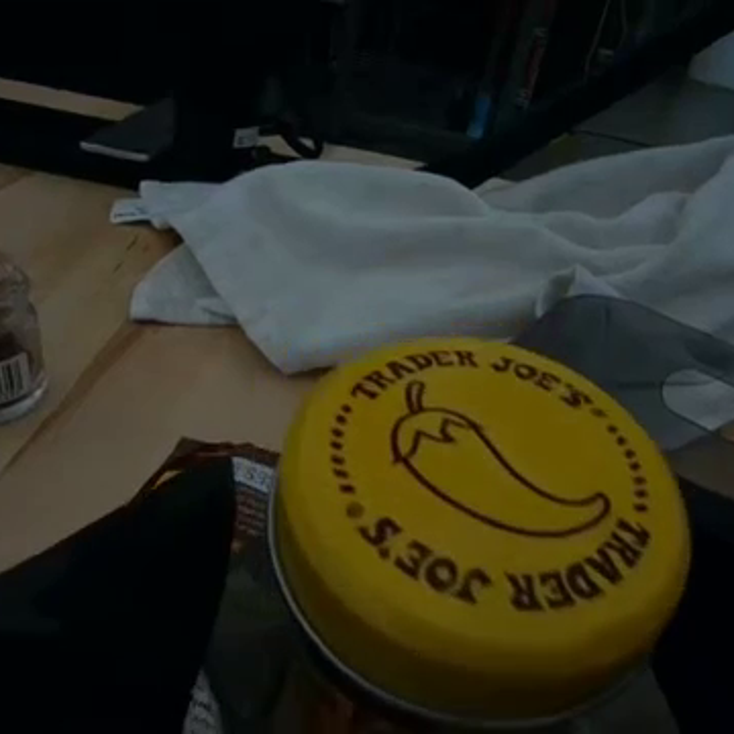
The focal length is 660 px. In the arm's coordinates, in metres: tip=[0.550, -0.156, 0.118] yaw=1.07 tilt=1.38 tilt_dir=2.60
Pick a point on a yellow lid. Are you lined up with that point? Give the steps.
Yellow lid: pixel (480, 512)
Where the gripper would land if lowered vertically: (418, 488)
Error right in the picture ≈ 0.000 m
Error up in the picture ≈ -0.029 m
Picture right, in the arm's axes = (cos(yaw), sin(yaw)) = (cos(1.07), sin(1.07)) = (0.480, 0.877)
Picture up, in the arm's axes = (-sin(yaw), cos(yaw)) = (-0.877, 0.480)
Move = error right · picture right + error up · picture up = 0.000 · (0.480, 0.877) + (-0.029) · (-0.877, 0.480) = (0.025, -0.014) m
Goal = tip + move = (0.550, -0.156) + (0.025, -0.014) = (0.575, -0.170) m
Length of the move = √(0.025² + (-0.014)²) = 0.029 m
Lined up (within 0.02 m)? 0.029 ≥ 0.02, so no
